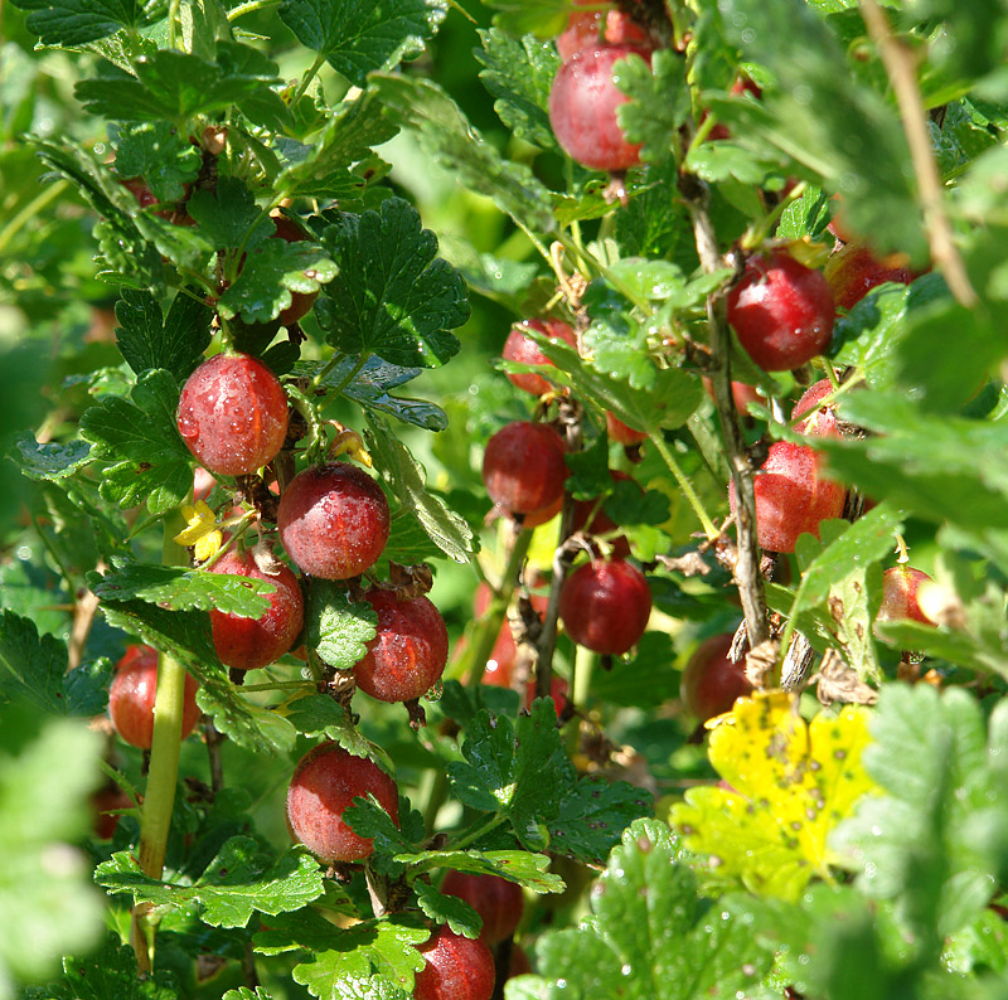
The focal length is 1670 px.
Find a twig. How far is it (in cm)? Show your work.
Pixel: (728, 425)
Edges: (694, 179), (759, 644)
Apparent size = sqrt((759 - 694)^2 + (644 - 179)^2) = 470 px
True size ≈ 7.4 cm
Depth = focal length * true size / apparent size = 1670 * 7.4 / 470 = 26.3 cm
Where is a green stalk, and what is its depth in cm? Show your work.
Pixel: (159, 767)
Edges: (144, 971), (178, 514)
Apparent size = sqrt((178 - 144)^2 + (971 - 514)^2) = 458 px
True size ≈ 8.2 cm
Depth = focal length * true size / apparent size = 1670 * 8.2 / 458 = 29.9 cm
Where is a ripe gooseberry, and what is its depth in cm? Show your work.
Pixel: (232, 414)
Edges: (228, 354), (237, 475)
Apparent size = sqrt((237 - 228)^2 + (475 - 354)^2) = 121 px
True size ≈ 2.0 cm
Depth = focal length * true size / apparent size = 1670 * 2.0 / 121 = 27.6 cm
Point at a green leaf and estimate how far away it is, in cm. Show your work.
Pixel: (226, 882)
Edges: (97, 882), (321, 882)
Apparent size = 321 - 97 = 224 px
True size ≈ 3.8 cm
Depth = focal length * true size / apparent size = 1670 * 3.8 / 224 = 28.3 cm
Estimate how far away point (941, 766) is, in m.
0.209
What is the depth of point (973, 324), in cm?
20.1
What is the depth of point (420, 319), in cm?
28.9
